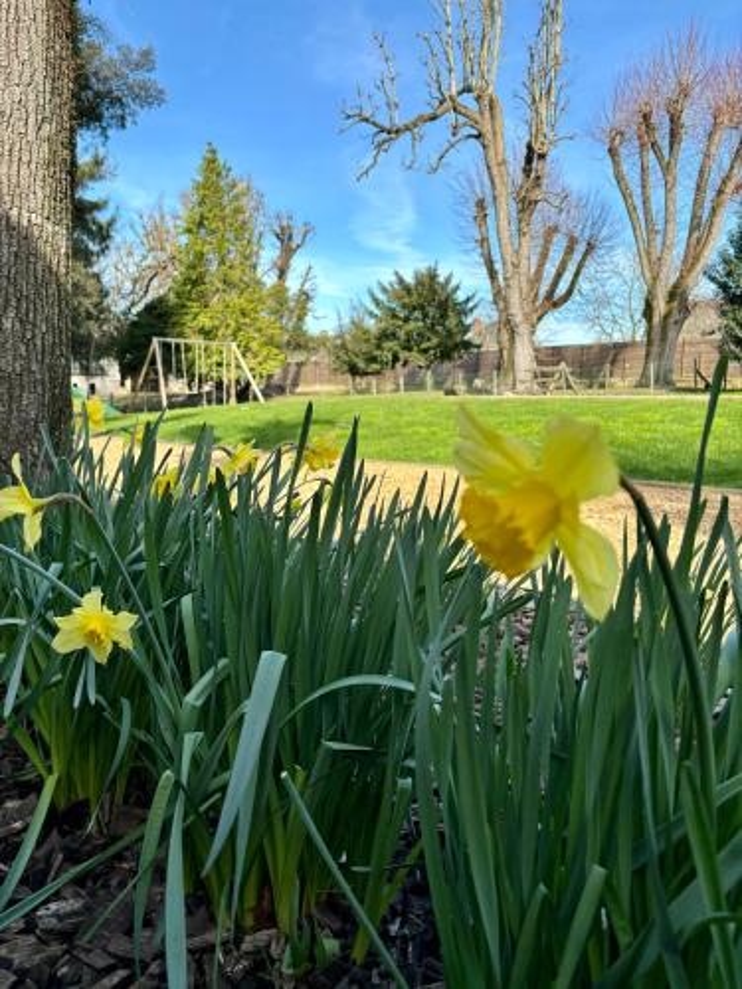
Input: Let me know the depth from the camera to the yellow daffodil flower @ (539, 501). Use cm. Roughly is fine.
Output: ~46 centimeters
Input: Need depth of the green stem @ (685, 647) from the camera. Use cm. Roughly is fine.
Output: ~46 centimeters
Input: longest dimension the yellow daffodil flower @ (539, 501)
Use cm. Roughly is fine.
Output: ~10 centimeters
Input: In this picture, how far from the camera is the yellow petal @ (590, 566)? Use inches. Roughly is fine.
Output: ~18 inches
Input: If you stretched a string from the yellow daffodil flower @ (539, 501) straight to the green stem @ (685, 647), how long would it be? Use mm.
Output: ~88 millimeters
